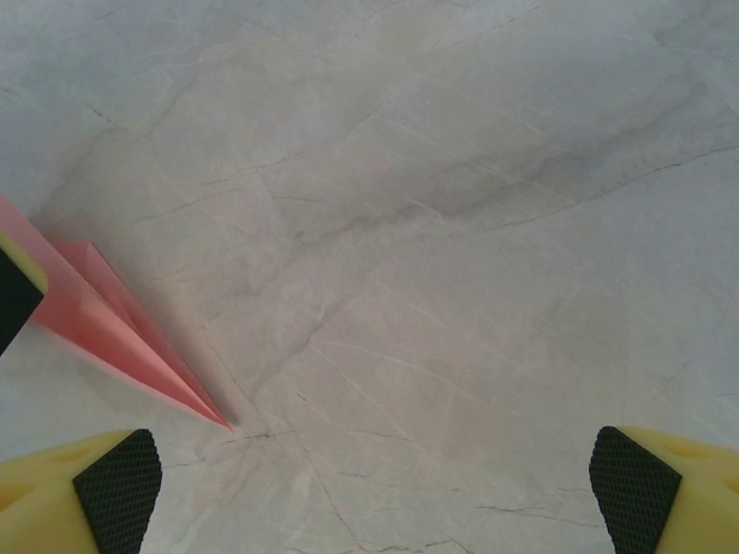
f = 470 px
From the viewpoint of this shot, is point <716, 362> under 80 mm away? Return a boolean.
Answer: False
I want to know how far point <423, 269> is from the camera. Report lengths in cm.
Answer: 17.9
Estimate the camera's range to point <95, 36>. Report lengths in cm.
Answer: 26.8
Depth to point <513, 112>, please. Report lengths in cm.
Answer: 17.2
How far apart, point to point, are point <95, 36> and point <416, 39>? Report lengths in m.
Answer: 0.198
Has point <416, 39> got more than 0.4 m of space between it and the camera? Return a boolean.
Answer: False
